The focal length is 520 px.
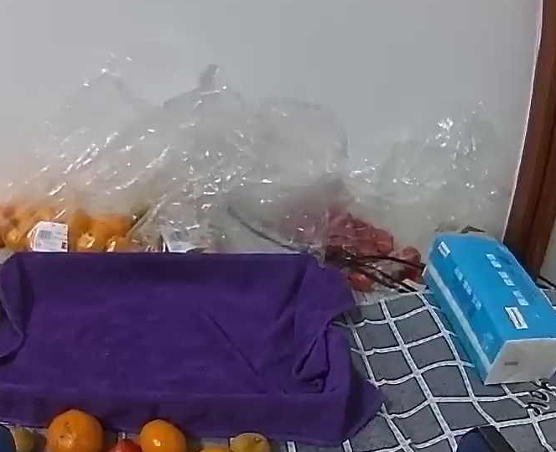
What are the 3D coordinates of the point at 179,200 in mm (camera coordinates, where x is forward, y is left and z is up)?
(554, 107, 28)

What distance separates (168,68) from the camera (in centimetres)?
60.1

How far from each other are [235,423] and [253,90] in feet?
1.358

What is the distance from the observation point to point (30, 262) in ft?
1.659

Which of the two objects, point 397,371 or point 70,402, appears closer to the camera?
point 70,402

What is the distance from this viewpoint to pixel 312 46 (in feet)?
2.002

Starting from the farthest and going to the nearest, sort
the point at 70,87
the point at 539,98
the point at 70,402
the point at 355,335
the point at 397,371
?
the point at 539,98 > the point at 70,87 > the point at 355,335 > the point at 397,371 > the point at 70,402

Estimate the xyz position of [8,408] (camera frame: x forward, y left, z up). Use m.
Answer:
(0.341, 0.207, -0.138)

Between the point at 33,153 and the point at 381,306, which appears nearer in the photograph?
the point at 381,306

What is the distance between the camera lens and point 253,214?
1.797 feet

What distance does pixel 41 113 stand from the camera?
23.66 inches

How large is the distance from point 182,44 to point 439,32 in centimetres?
32.5

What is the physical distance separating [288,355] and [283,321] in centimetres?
4.2

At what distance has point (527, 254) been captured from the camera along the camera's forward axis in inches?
28.42

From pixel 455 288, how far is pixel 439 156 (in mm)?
189

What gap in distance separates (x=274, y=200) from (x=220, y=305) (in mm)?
120

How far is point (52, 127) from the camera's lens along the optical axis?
54.4cm

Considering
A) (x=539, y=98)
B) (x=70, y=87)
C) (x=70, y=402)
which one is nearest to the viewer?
(x=70, y=402)

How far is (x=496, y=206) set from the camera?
2.380 feet

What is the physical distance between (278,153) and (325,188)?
5.9cm

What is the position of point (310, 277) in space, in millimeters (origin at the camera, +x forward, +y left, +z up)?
(506, -32, -50)

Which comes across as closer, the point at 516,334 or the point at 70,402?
the point at 70,402

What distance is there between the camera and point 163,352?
0.437 m
